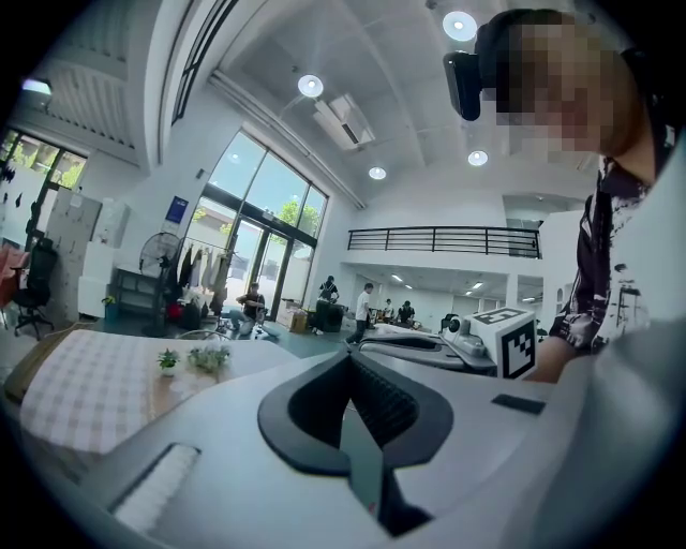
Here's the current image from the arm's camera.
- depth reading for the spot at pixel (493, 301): 20 feet
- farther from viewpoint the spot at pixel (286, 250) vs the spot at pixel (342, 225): the spot at pixel (342, 225)
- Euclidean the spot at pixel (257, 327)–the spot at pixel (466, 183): 24 feet
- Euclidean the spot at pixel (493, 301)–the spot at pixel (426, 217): 18 feet
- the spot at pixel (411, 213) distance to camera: 17 feet
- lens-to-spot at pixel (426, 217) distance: 16 feet
